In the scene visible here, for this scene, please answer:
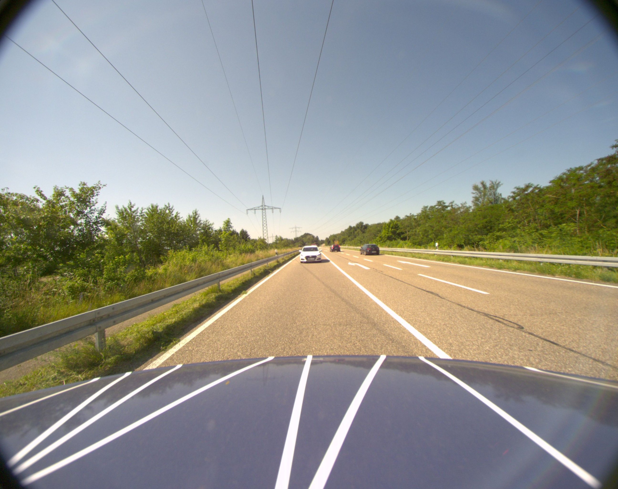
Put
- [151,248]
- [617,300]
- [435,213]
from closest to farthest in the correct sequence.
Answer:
[617,300] → [151,248] → [435,213]

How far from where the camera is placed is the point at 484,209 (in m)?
24.9

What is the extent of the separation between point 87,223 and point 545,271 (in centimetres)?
1928

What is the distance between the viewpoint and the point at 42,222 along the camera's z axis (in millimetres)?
8098

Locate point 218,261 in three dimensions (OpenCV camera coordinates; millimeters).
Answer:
(-6738, 1102, 16041)

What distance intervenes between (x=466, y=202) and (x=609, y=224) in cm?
1615

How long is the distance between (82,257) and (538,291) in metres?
15.2

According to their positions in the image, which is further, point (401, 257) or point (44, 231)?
point (401, 257)

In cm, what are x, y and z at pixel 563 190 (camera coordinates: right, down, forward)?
(1901, -424, 1629)

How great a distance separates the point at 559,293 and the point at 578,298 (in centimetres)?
67

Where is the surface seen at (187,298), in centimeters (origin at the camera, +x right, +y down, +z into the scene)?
(-290, 122, 514)

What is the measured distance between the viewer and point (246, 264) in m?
20.3

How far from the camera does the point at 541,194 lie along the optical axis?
17.3 meters

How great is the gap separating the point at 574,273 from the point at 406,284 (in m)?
5.68

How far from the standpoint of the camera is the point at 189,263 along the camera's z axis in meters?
13.2

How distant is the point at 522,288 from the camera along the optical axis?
7025 millimetres

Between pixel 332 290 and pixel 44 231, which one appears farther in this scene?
pixel 44 231

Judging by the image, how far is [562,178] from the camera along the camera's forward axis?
17.1 meters

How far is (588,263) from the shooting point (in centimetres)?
755

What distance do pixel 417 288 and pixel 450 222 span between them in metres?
29.2

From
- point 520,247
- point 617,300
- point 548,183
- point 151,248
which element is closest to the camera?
point 617,300

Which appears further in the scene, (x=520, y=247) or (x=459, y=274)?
(x=520, y=247)

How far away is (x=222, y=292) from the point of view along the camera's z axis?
7.73 metres
